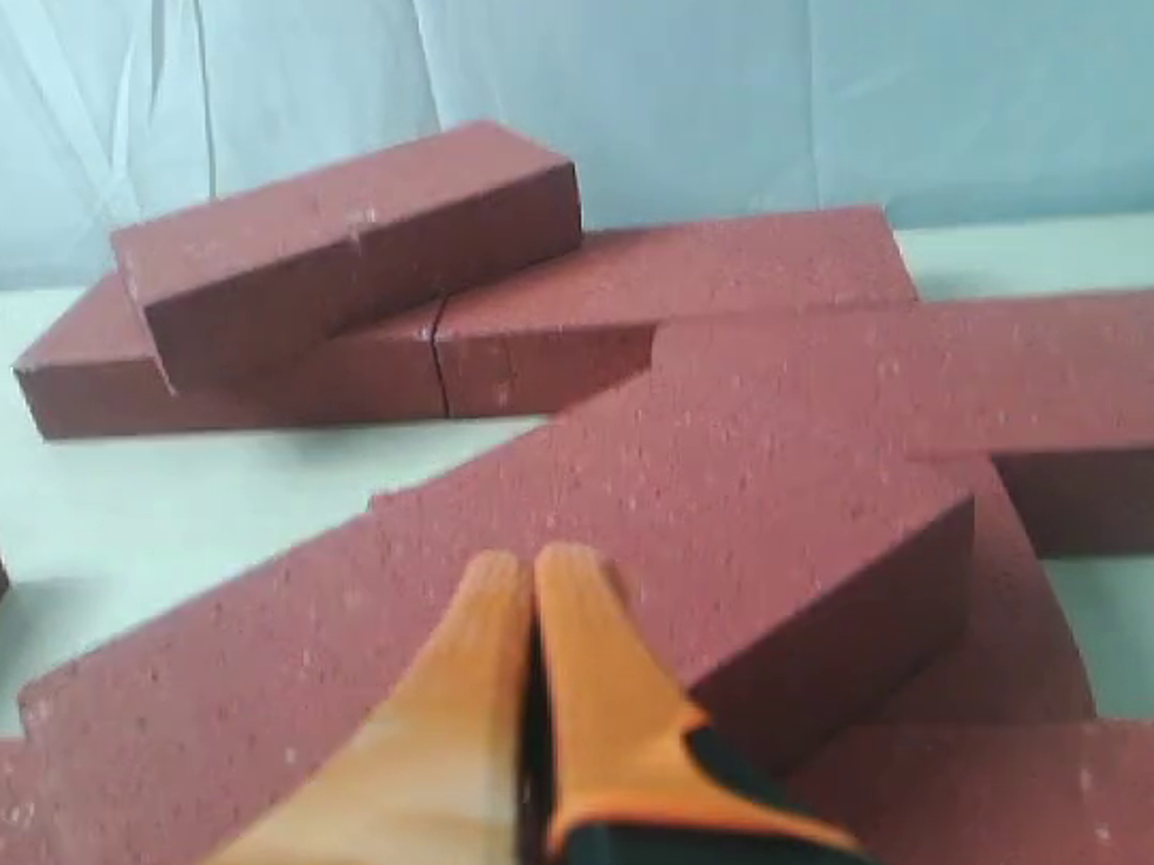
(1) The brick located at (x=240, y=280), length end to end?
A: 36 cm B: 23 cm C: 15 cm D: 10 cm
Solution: B
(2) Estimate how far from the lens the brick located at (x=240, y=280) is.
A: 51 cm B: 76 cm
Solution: A
